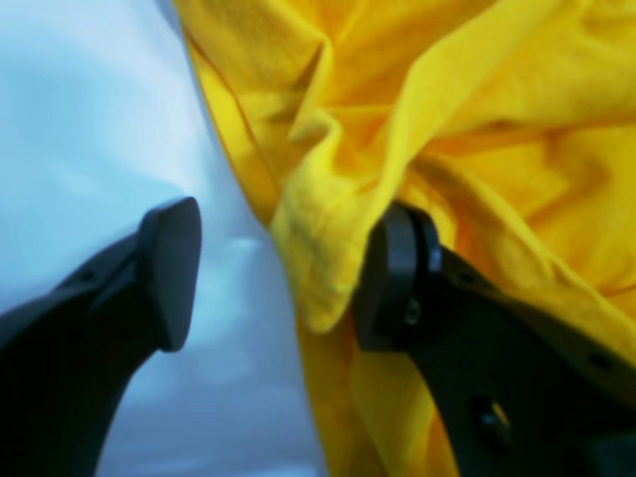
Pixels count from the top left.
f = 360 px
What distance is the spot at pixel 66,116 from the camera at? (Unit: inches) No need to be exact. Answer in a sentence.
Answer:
The z-distance from the camera to the spot at pixel 66,116 is 5 in.
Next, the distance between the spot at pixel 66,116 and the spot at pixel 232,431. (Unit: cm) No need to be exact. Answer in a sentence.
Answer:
The distance of the spot at pixel 66,116 from the spot at pixel 232,431 is about 13 cm.
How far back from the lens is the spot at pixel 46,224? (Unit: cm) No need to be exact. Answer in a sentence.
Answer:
From the lens, the spot at pixel 46,224 is about 13 cm away.
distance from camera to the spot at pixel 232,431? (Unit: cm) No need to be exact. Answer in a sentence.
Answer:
The z-distance from the camera to the spot at pixel 232,431 is 13 cm.
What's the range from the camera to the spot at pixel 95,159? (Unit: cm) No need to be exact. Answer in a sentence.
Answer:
The spot at pixel 95,159 has a depth from the camera of 12 cm.
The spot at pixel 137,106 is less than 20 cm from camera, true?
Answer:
yes
